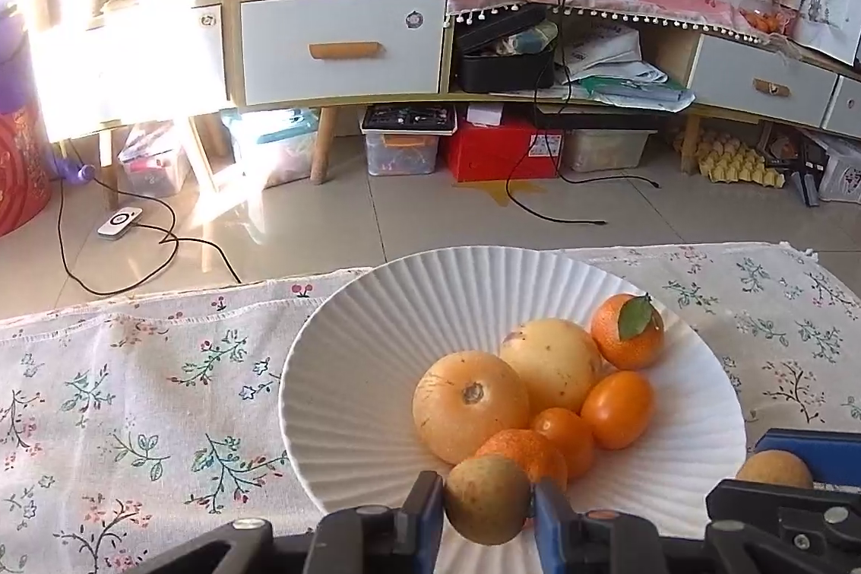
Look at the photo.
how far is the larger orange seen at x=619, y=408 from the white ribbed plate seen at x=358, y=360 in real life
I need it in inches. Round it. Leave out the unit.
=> 5
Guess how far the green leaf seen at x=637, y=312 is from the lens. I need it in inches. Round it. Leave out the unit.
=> 10
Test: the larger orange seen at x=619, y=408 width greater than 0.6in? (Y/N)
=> Y
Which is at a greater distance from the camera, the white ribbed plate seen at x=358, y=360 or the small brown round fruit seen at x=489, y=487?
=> white ribbed plate
